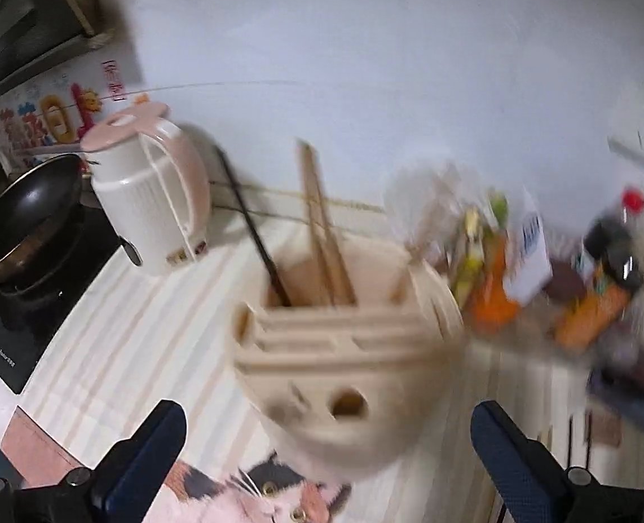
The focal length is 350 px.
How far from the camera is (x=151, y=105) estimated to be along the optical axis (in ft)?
1.30

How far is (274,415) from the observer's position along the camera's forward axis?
0.523ft

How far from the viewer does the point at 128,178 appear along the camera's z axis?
37.5 centimetres

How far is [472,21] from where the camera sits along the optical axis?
0.27 meters

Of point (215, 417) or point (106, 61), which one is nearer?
point (215, 417)

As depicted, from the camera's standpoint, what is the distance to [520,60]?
10.82 inches

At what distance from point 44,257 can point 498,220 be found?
0.63m

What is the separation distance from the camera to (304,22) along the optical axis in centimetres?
32.9

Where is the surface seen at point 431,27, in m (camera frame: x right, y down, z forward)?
(0.112, -0.250, 0.290)

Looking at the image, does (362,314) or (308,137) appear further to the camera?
(308,137)

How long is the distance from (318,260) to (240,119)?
0.32 metres

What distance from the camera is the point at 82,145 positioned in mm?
347

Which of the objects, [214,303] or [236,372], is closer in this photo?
[236,372]

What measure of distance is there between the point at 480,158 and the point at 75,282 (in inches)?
25.43

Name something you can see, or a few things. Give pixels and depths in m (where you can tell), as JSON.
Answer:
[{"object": "pink-and-white kettle", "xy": [149, 196], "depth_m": 0.400}, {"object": "beige utensil holder", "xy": [347, 371], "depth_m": 0.175}, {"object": "black chopstick", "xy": [252, 230]}, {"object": "black wok", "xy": [25, 213]}, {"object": "cat-print mat", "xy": [262, 506], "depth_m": 0.278}]

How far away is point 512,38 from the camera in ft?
0.86

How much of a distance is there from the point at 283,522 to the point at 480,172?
18.03 inches

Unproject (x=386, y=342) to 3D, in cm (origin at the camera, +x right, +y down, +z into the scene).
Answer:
(3.6, 4.5, 18.6)
